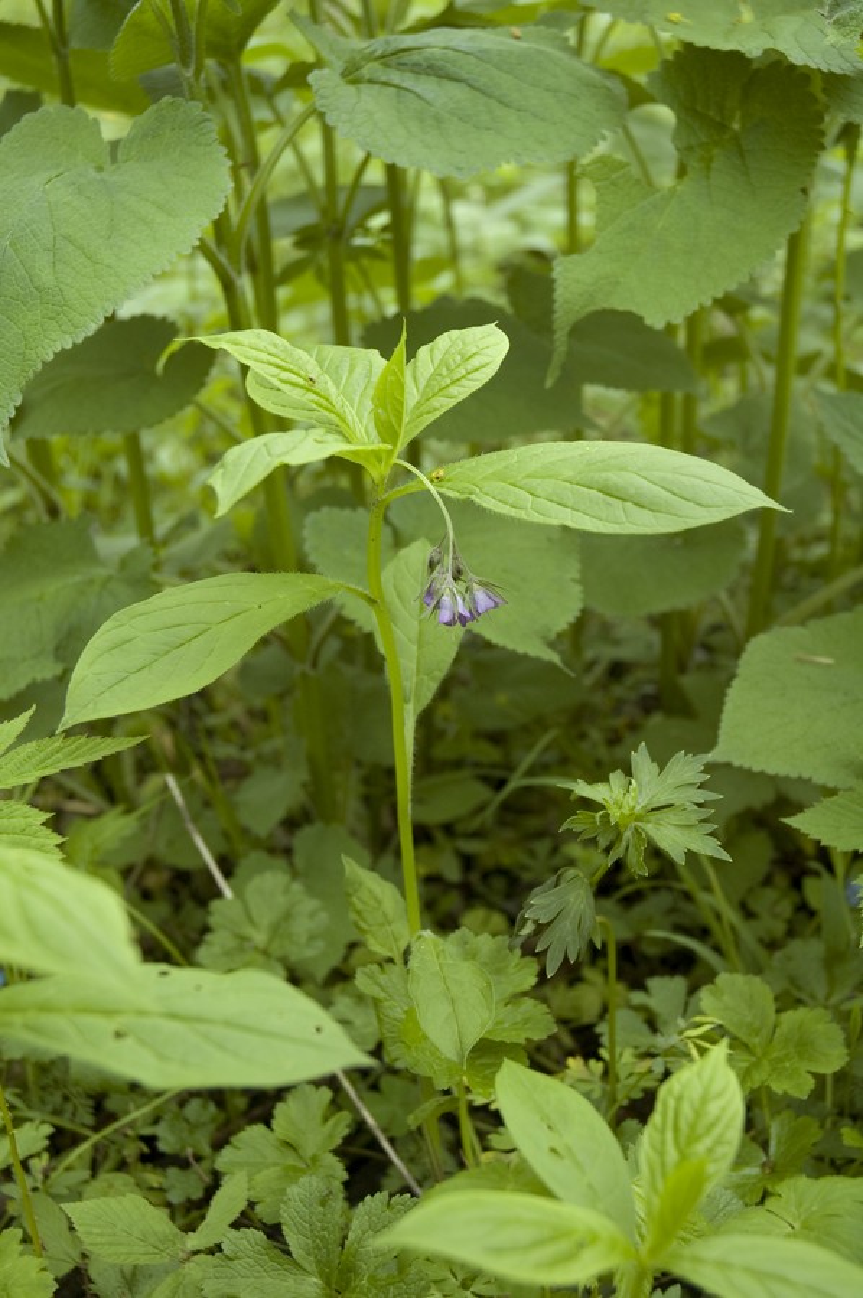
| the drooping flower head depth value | 57 centimeters |
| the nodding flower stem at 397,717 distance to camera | 60 centimeters |
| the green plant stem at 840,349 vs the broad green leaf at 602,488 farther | the green plant stem |
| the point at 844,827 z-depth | 63 centimeters |
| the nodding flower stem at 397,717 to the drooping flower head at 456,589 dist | 6 centimeters |
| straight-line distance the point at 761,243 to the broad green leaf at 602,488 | 25 centimeters |
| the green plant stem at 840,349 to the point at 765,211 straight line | 19 centimeters |
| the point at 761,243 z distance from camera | 74 centimeters |
